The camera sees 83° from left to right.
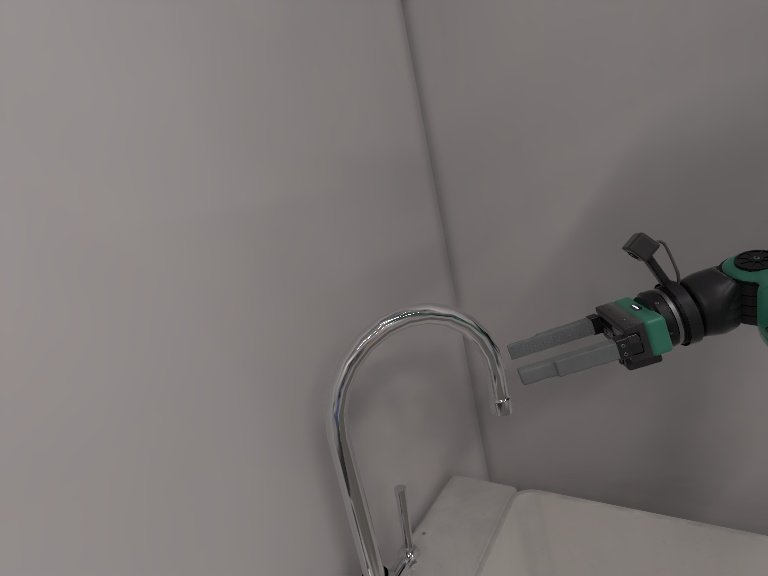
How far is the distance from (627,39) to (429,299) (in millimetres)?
441

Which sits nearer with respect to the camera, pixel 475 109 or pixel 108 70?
pixel 108 70

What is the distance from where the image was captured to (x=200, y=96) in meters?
0.391

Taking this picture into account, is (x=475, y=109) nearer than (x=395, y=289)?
No

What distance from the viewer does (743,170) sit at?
0.533 metres

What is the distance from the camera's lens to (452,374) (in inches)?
30.27

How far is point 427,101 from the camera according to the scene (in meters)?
0.720

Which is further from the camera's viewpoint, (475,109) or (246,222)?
(475,109)

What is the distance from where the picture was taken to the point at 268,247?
44.5 centimetres

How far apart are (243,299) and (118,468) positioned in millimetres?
166

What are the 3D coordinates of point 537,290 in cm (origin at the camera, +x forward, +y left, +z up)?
(71.2, -25.1, -0.4)

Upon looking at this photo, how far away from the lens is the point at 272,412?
436 mm

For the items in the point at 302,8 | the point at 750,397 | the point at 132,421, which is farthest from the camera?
the point at 750,397

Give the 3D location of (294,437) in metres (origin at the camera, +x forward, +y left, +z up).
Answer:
(0.458, 0.094, -0.157)

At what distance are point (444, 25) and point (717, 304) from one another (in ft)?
1.770

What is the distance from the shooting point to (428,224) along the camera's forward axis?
0.728 metres

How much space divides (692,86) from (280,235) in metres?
0.531

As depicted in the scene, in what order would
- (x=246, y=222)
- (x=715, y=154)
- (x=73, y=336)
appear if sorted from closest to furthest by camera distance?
(x=73, y=336) < (x=246, y=222) < (x=715, y=154)

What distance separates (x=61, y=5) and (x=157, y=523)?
0.385m

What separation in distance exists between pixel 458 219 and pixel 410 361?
262 mm

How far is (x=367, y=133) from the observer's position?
59.9 cm

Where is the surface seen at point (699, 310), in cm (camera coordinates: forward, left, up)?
(43.3, -31.4, -2.2)

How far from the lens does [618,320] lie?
45.4 centimetres
